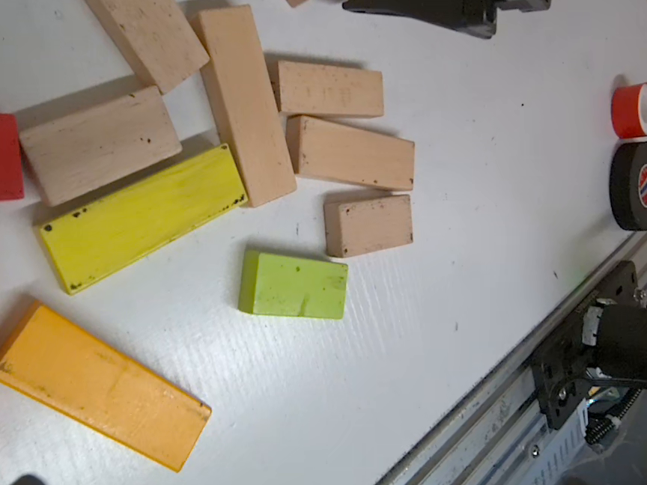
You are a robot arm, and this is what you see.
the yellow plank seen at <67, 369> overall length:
88 mm
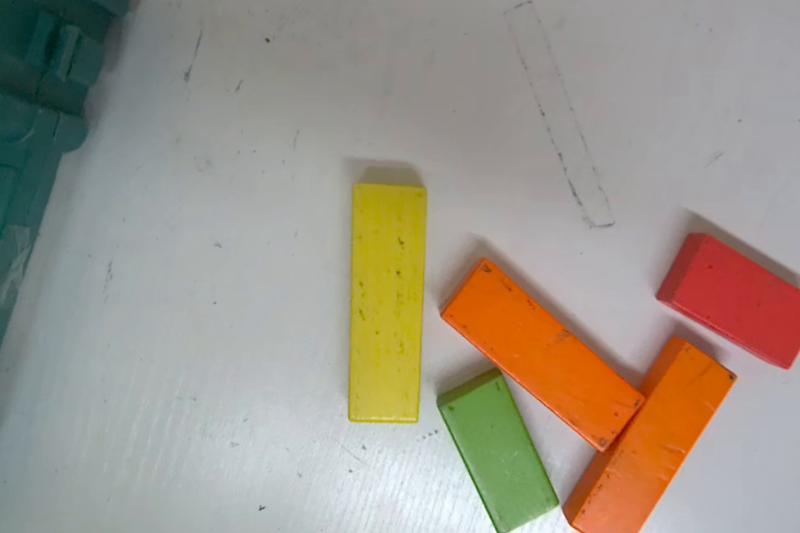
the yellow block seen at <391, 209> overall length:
88 mm
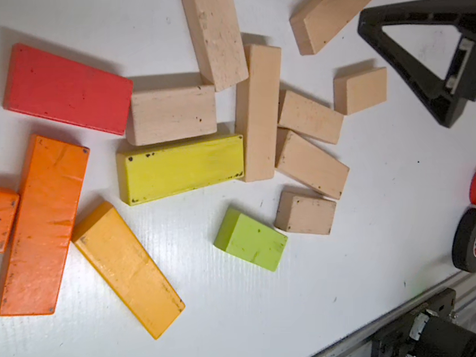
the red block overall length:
60 mm
